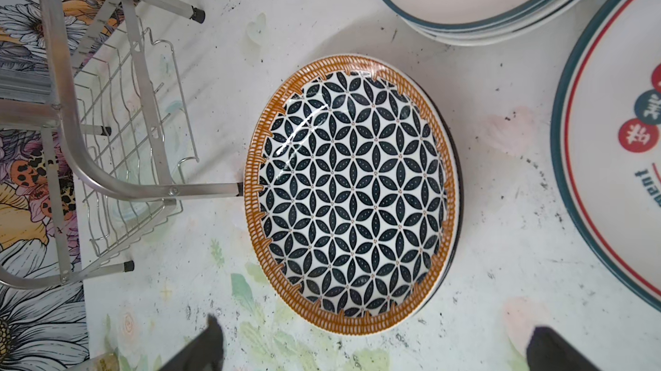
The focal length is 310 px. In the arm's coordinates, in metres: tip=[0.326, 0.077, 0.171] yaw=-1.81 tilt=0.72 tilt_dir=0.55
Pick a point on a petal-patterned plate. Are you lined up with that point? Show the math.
Petal-patterned plate: pixel (353, 199)
Where the gripper would land, going straight down: (488, 240)
Gap right in the image ≈ -0.111 m
Gap up in the image ≈ 0.025 m
Image right, in the arm's axes = (cos(yaw), sin(yaw)) = (cos(-1.81), sin(-1.81)) = (-0.237, -0.972)
Image up, in the arm's axes = (-sin(yaw), cos(yaw)) = (0.972, -0.237)
Move = gap right · image right + gap up · image up = -0.111 · (-0.237, -0.972) + 0.025 · (0.972, -0.237) = (0.051, 0.102) m
Target = tip + move = (0.326, 0.077) + (0.051, 0.102) = (0.377, 0.179) m
Distance to move = √(0.051² + 0.102²) = 0.114 m
Lined up (within 0.02 m)? 0.114 ≥ 0.02, so no
